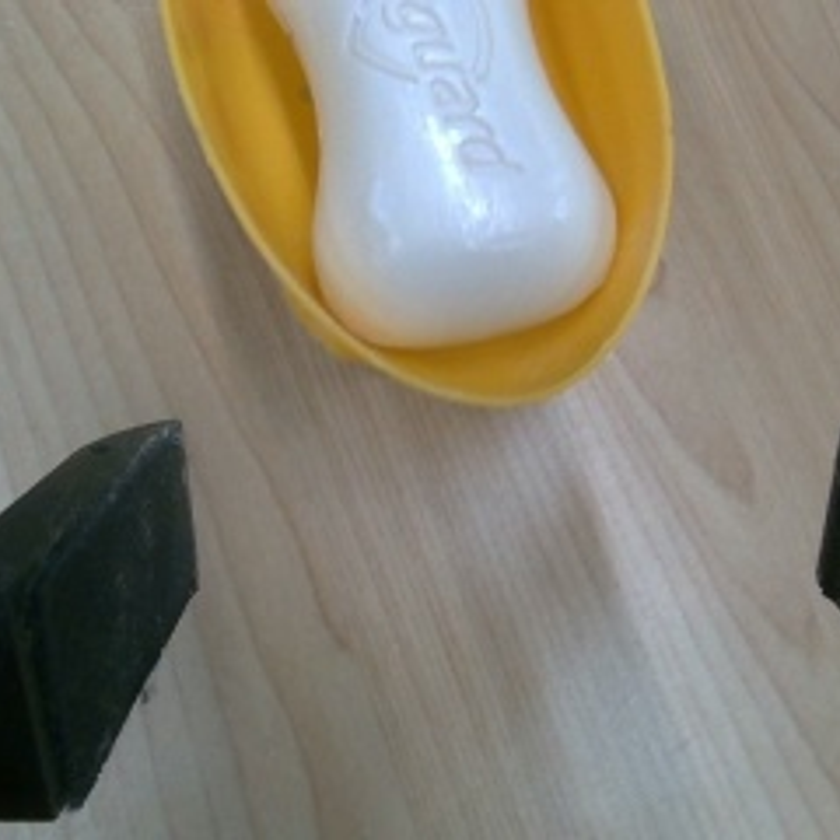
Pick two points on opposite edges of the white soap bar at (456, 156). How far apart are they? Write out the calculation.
Actual size ≈ 4.1 cm
Edge pixels: (319, 180), (575, 136)
Apparent size = √((575 − 319)² + (180 − 136)²) = 260 px
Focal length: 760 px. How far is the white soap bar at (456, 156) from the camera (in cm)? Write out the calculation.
Depth = focal length × actual size ÷ apparent size = 760 × 4.1 ÷ 260 = 12.0 cm
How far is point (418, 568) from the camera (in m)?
0.161
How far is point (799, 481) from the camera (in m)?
0.169
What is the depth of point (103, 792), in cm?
15.2
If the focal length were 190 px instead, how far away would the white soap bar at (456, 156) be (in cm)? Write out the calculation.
Depth = focal length × actual size ÷ apparent size = 190 × 4.1 ÷ 260 = 3.0 cm
